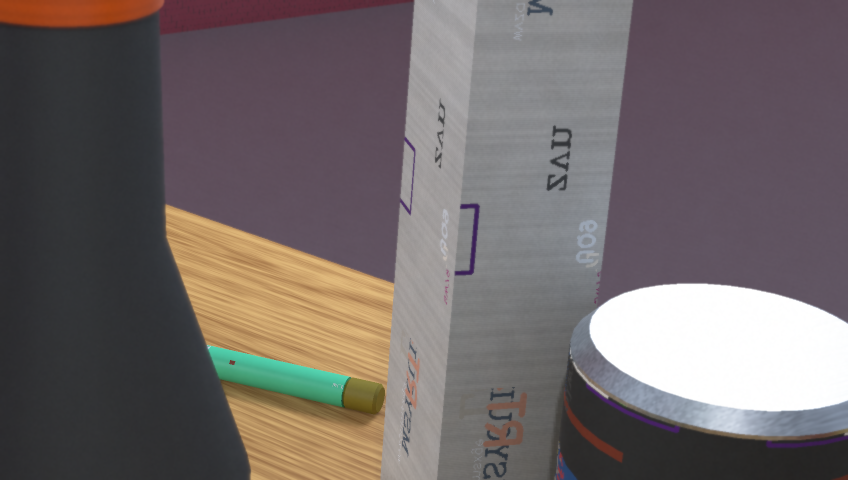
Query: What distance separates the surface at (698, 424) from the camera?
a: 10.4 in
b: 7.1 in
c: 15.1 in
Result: c
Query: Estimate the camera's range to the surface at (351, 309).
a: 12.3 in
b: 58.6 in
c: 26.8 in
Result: c
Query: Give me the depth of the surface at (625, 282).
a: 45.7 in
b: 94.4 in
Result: b
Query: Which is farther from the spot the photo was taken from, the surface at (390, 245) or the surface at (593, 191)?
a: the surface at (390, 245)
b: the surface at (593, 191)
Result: a
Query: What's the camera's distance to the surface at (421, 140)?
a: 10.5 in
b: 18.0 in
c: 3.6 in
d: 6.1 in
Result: b
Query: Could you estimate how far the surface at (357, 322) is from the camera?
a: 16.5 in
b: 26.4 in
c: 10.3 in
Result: b
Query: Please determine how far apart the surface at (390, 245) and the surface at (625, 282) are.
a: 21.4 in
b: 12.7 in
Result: b
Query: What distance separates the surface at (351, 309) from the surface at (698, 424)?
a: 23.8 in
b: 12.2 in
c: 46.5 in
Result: b
